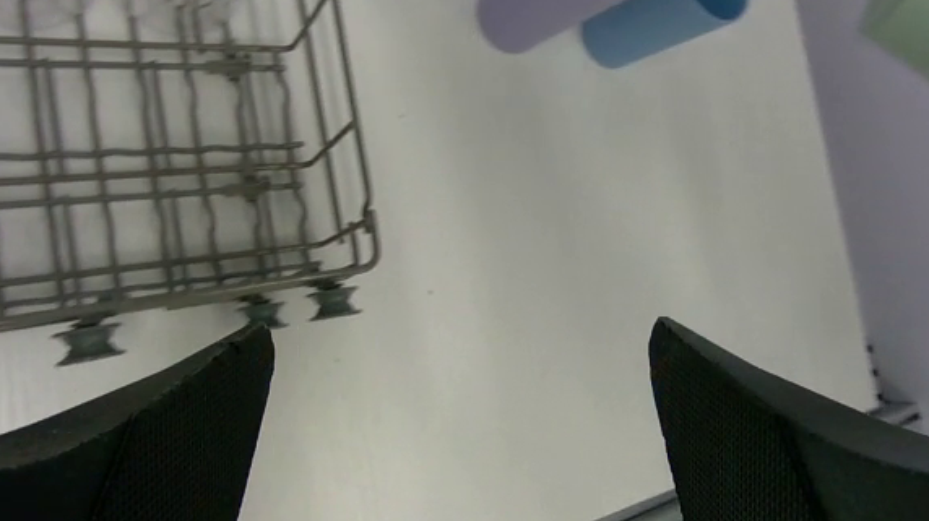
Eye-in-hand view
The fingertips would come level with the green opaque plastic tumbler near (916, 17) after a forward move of 0.152m.
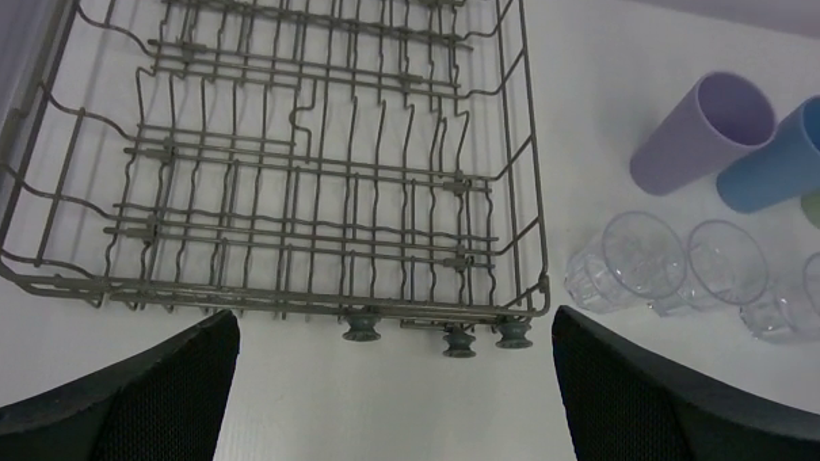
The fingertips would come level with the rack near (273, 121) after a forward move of 0.368m.
